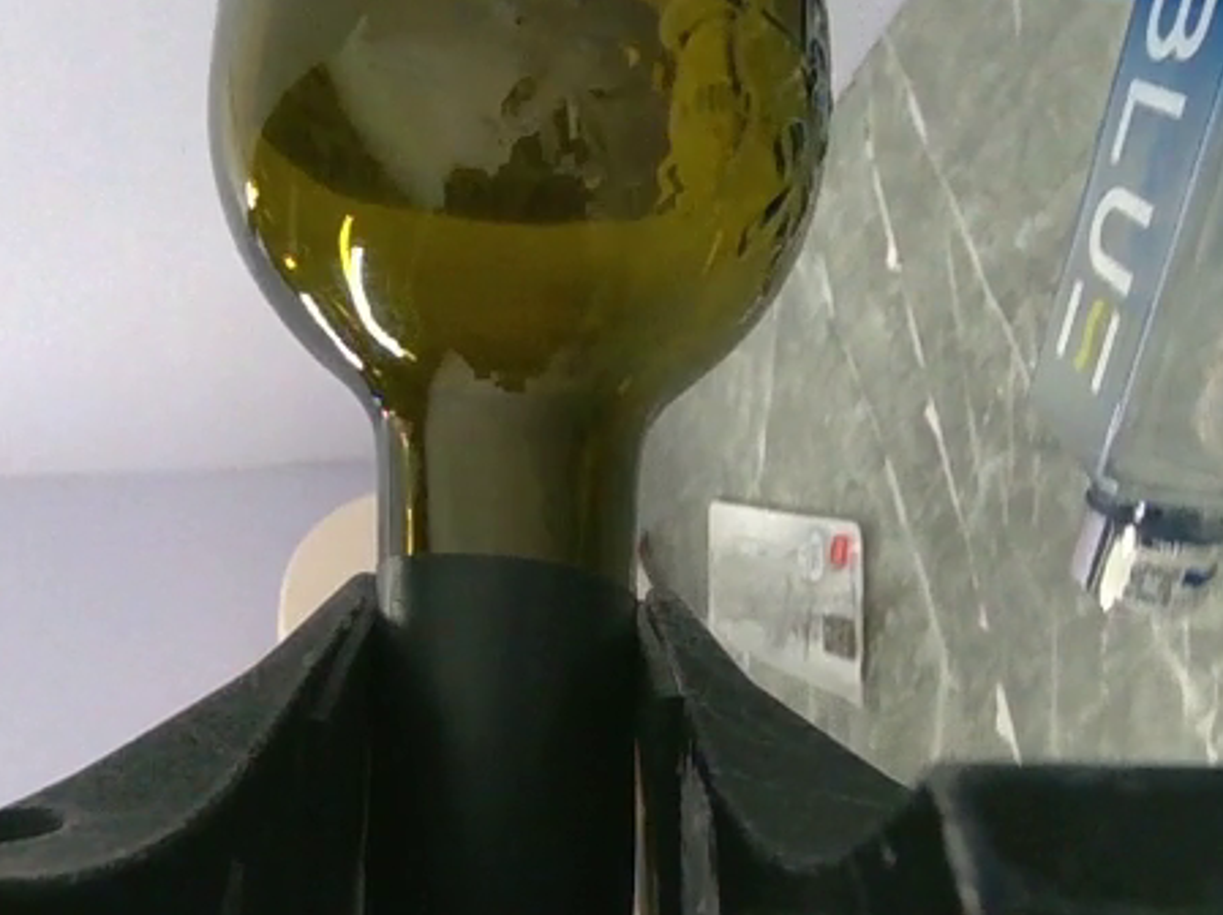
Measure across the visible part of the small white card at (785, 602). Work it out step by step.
True span ≈ 8.0 cm
Edge pixels: (784, 672), (788, 514)
Span in pixels = √((788 − 784)² + (672 − 514)²) = 158 px
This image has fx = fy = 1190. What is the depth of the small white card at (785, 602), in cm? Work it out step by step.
Depth = focal length × true span / span in pixels = 1190 × 8.0 / 158 = 60.3 cm
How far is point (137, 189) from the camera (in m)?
0.570
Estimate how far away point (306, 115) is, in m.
0.117
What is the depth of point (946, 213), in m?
0.459
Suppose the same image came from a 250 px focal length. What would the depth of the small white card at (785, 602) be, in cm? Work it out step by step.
Depth = focal length × true span / span in pixels = 250 × 8.0 / 158 = 12.7 cm
